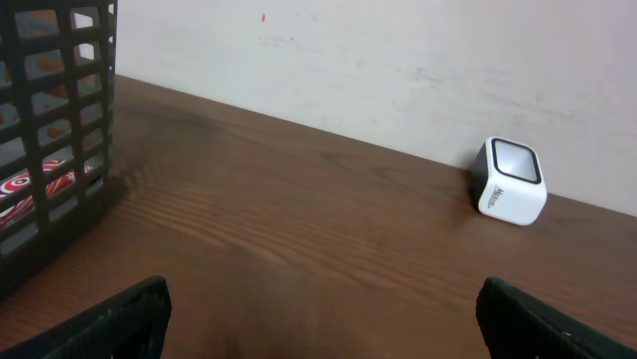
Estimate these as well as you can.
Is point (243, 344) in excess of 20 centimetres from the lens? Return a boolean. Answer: True
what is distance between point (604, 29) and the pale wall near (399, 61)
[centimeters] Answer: 29.7 centimetres.
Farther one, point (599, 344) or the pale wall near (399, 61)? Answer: The pale wall near (399, 61).
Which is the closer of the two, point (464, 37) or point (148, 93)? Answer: Point (464, 37).
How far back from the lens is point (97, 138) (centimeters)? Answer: 26.2 centimetres.
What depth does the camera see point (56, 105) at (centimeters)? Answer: 21.1 centimetres.
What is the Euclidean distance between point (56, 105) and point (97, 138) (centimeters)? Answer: 5.4 centimetres.
